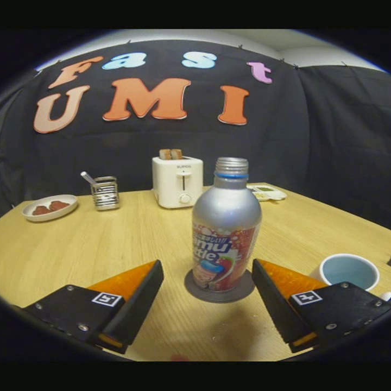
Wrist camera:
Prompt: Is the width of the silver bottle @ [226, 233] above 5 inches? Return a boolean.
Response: False

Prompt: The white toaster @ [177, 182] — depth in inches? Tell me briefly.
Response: Roughly 16.2 inches.

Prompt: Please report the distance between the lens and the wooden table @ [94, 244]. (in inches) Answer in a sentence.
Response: The camera is 10.3 inches from the wooden table @ [94, 244].

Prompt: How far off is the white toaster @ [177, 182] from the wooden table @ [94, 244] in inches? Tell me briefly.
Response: Somewhere around 9.5 inches.

